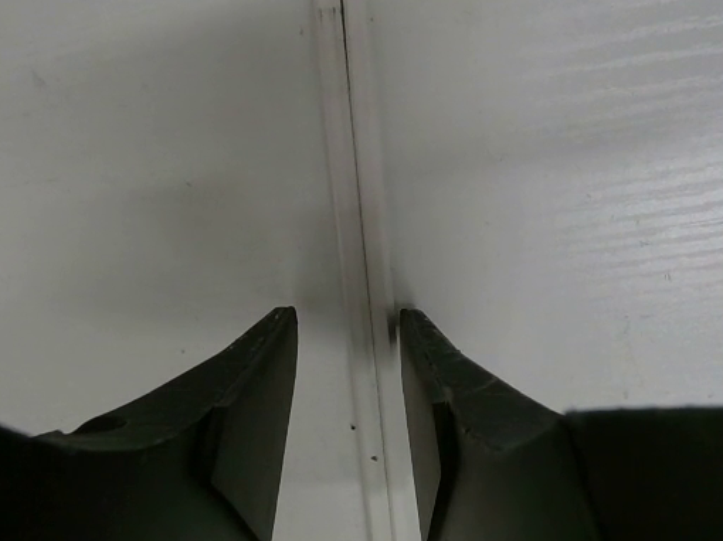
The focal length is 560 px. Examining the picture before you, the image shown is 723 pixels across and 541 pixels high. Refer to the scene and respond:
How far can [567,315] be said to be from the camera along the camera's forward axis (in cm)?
14.2

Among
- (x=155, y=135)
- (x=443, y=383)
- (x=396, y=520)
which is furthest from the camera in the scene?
(x=396, y=520)

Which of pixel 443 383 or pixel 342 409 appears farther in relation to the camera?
pixel 342 409

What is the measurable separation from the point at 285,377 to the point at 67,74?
91 mm

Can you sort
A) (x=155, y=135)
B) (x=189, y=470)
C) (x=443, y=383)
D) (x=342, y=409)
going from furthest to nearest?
(x=342, y=409) > (x=155, y=135) > (x=443, y=383) > (x=189, y=470)

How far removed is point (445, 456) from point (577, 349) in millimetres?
89

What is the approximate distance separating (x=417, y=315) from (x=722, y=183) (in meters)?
0.07

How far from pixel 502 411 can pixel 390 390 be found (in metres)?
0.09

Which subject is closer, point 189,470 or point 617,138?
point 189,470

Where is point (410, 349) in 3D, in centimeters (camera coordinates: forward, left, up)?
(11.7, -1.0, -1.7)

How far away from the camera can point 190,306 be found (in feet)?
0.53

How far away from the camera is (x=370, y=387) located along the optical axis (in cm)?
16.5

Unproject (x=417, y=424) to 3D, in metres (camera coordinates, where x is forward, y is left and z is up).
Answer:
(0.104, -0.010, -0.029)

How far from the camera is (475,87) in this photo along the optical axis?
0.12m

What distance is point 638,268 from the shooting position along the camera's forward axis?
5.20 inches

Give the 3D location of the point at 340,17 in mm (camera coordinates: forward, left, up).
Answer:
(117, 4, 54)

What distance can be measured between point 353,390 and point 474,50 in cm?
10.0

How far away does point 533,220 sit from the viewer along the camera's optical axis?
5.16 inches

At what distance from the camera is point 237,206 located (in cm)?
14.4

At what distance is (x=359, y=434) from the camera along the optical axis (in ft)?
0.58

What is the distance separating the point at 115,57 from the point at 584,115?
0.356ft

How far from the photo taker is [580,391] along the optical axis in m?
0.15

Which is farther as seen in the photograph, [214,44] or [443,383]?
[214,44]
